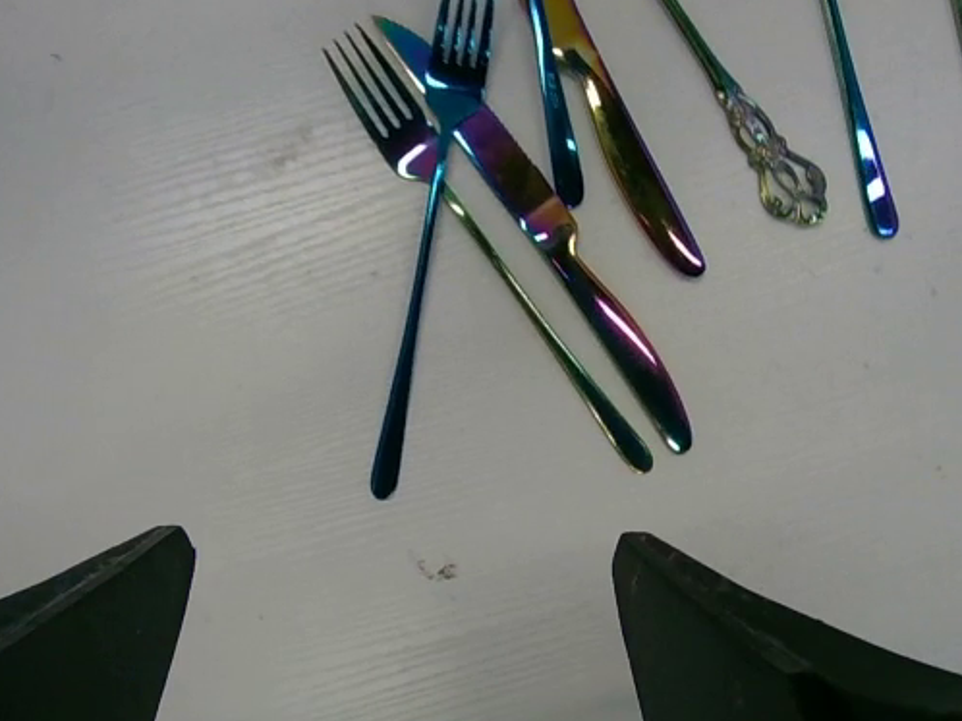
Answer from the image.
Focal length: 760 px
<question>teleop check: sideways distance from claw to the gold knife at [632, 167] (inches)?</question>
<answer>3 inches right.</answer>
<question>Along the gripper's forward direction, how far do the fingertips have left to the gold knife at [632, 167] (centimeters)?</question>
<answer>It's 20 centimeters.</answer>
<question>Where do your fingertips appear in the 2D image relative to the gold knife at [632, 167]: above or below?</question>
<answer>In the 2D image, the fingertips are below the gold knife at [632, 167].</answer>
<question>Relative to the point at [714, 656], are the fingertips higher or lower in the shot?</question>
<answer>The fingertips are higher in the shot.</answer>
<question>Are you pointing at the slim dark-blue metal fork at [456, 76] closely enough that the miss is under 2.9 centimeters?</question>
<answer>Yes</answer>
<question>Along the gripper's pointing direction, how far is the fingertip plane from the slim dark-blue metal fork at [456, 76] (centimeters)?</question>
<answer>Around 23 centimeters to go.</answer>
